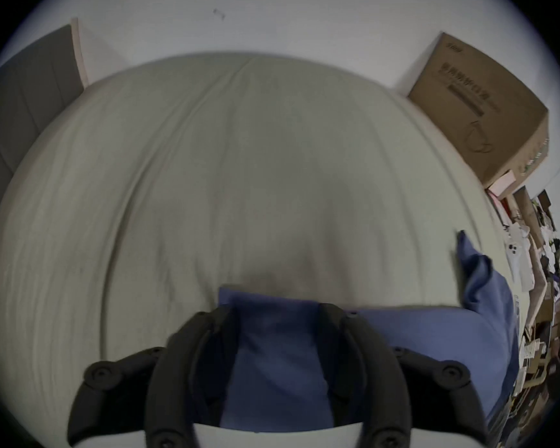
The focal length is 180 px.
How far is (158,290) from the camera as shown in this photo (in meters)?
0.096

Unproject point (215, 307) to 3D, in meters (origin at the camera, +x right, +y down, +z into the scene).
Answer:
(-0.039, 0.051, 0.100)

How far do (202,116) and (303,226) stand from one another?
184 mm

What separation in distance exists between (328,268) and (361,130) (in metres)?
0.234

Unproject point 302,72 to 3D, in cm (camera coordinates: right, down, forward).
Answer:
(5.9, -38.9, 36.5)

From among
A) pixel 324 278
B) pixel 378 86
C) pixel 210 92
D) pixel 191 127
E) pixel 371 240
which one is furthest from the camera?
pixel 378 86

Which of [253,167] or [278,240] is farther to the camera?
[253,167]

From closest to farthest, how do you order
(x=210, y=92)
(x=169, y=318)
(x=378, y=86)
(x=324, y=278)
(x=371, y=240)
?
(x=169, y=318) → (x=324, y=278) → (x=371, y=240) → (x=210, y=92) → (x=378, y=86)

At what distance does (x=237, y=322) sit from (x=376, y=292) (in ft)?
0.343

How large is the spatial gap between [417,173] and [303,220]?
22.8 cm

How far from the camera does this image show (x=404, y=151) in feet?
0.824

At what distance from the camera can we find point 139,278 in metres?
0.096

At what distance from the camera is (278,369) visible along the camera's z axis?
0.090 m

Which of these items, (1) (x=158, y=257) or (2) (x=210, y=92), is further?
(2) (x=210, y=92)

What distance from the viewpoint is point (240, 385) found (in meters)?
0.085

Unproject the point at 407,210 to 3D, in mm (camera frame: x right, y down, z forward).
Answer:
(145, -16, 177)

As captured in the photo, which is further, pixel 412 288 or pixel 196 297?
pixel 412 288

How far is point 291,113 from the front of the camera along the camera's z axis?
22.5 cm

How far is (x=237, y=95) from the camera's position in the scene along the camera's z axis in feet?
0.764

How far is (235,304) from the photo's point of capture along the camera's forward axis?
107 mm

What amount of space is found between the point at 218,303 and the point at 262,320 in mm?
31

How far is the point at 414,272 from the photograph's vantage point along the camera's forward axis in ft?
0.458

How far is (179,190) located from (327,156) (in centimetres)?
15.2
